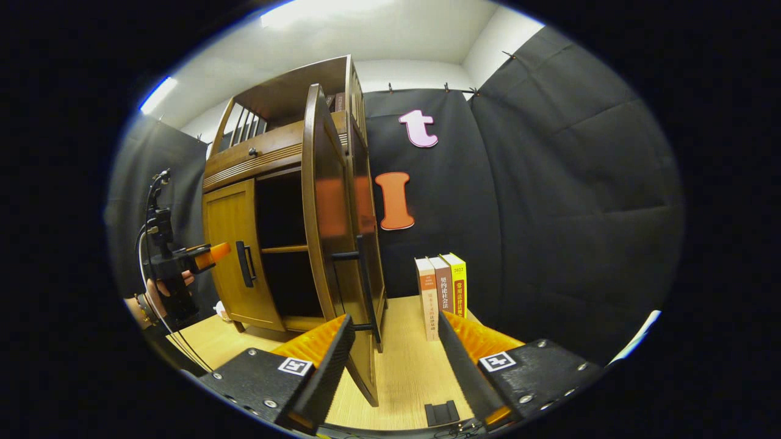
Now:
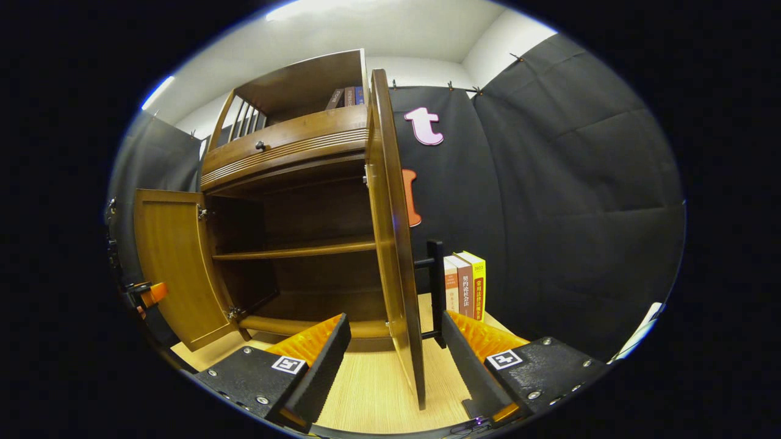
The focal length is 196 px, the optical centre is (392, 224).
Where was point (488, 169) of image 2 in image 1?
[484, 171]
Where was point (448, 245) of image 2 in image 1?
[442, 247]
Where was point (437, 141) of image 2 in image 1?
[431, 143]
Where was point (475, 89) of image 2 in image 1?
[472, 90]
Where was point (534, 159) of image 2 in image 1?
[530, 159]
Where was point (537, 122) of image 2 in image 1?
[532, 121]
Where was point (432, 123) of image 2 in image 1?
[426, 125]
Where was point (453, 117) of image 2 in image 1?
[448, 118]
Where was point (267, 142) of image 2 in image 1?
[260, 148]
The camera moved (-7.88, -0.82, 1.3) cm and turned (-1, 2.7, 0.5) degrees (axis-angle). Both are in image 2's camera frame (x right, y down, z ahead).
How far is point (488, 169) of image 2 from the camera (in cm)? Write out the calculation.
In image 1: (484, 171)
Lens distortion: too large to triangulate
Estimated depth ~ 95.2 cm
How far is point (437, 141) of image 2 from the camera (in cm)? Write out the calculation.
In image 1: (431, 143)
Lens distortion: too large to triangulate
Estimated depth ~ 96.4 cm
